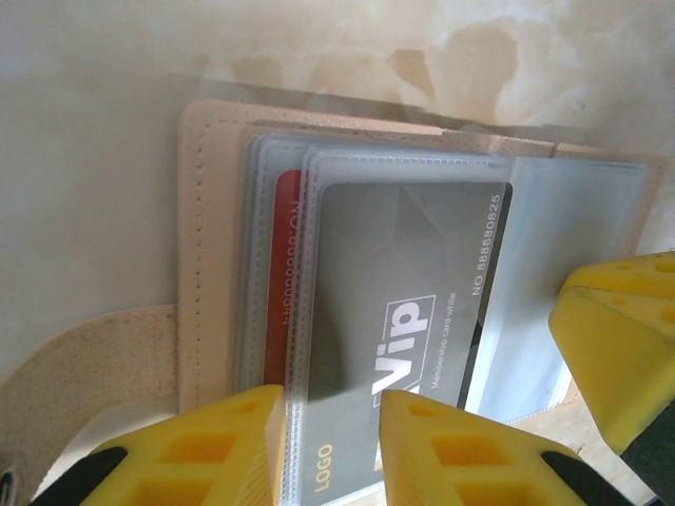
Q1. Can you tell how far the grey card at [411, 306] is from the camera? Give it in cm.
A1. 10.4 cm

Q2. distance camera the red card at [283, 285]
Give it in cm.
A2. 8.7 cm

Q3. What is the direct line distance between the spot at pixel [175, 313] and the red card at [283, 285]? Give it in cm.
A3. 2.3 cm

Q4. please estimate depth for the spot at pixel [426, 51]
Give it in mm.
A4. 94 mm

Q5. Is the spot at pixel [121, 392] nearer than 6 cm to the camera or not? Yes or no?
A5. no

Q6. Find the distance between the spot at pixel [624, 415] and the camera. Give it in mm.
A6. 99 mm

